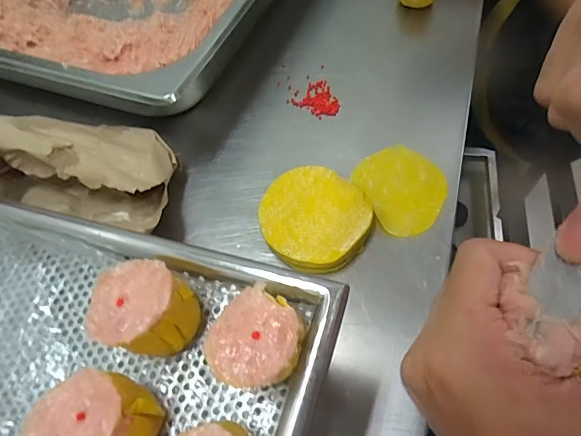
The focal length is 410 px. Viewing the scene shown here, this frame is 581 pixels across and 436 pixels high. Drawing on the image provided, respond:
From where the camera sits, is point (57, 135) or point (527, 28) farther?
point (527, 28)

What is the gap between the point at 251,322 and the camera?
0.15 meters

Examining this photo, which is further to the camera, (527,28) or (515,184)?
(515,184)

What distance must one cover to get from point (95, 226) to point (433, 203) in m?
0.22

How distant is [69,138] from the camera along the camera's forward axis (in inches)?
12.52

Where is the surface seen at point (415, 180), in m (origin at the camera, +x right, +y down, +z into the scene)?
(0.097, -0.029, 0.311)

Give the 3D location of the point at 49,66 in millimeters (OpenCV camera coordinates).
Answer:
(-184, -117, 329)

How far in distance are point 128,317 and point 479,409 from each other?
0.13m

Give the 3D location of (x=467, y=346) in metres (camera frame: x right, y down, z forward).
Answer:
(0.059, 0.043, 0.133)

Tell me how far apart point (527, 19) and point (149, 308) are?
0.63m

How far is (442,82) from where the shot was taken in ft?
2.19

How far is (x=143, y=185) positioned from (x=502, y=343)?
9.54 inches

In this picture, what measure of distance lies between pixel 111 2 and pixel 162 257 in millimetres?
439

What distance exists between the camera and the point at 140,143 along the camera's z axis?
319 mm

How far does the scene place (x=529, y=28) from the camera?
557 mm

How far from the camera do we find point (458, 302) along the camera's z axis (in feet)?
0.48

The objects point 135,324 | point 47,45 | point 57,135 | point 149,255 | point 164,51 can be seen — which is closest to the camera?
point 135,324

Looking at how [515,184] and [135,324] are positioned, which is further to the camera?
[515,184]

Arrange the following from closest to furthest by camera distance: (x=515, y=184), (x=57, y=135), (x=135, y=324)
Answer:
1. (x=135, y=324)
2. (x=57, y=135)
3. (x=515, y=184)

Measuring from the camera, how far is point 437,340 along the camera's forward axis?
0.464 feet

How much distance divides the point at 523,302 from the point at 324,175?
0.18m

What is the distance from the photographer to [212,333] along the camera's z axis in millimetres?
157

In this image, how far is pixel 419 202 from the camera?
30.0cm
